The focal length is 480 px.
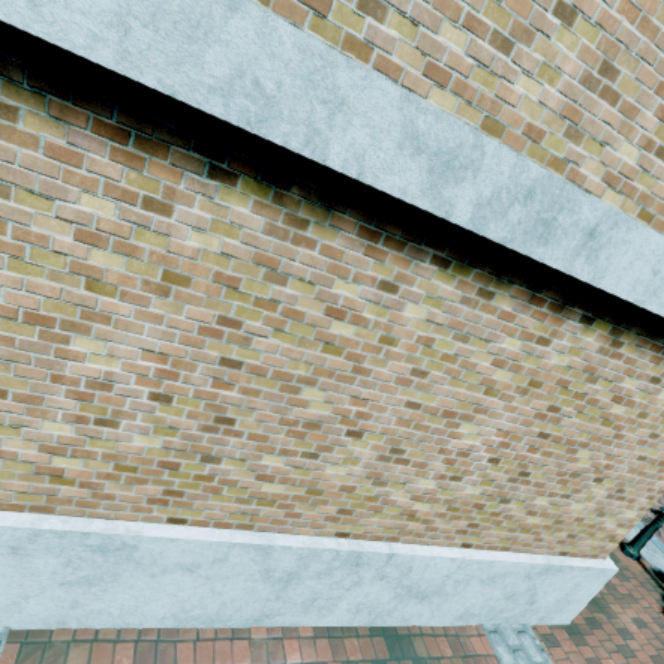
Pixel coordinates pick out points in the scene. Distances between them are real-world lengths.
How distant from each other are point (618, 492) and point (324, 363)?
10.1 ft

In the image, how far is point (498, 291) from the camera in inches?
108

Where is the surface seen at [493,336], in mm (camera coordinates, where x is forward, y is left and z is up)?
(2869, -981, -42)

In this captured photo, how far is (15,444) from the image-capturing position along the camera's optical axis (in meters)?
2.44

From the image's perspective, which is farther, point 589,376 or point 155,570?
point 589,376

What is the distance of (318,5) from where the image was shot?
1.99 m

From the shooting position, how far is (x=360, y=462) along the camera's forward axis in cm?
306

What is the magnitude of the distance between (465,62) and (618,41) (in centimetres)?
76

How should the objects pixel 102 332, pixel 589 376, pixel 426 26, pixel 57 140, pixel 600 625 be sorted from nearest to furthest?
pixel 57 140 < pixel 426 26 < pixel 102 332 < pixel 589 376 < pixel 600 625

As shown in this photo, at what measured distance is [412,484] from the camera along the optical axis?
3267mm

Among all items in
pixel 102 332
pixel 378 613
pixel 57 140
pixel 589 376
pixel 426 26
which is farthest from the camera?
pixel 378 613

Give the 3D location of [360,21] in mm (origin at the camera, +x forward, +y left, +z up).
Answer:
(2039, -119, 1202)

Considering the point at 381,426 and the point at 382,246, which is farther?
the point at 381,426

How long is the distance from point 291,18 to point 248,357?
4.80ft

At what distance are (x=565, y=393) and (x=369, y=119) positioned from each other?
227 cm

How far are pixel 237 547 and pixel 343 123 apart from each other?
2.51 metres

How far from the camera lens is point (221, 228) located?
7.35ft

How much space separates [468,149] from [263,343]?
4.42ft

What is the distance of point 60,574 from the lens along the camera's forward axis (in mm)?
2738

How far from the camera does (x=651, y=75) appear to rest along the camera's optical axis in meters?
2.41

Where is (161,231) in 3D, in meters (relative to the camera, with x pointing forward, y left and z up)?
(2.19, 0.74, 0.42)

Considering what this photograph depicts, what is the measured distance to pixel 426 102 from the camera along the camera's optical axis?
2.12 meters
